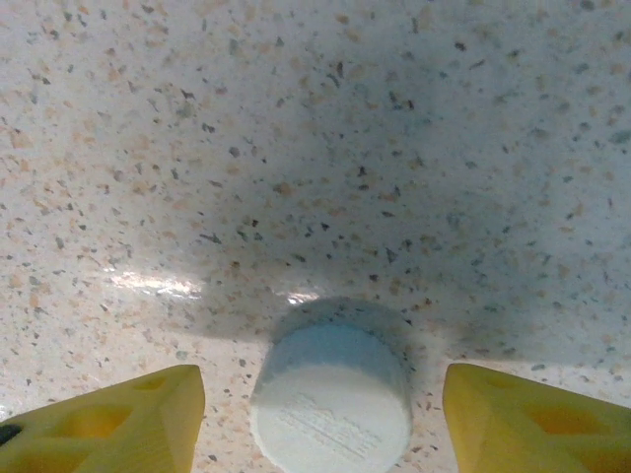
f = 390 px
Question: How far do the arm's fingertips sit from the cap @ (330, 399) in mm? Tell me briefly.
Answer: Approximately 4 mm.

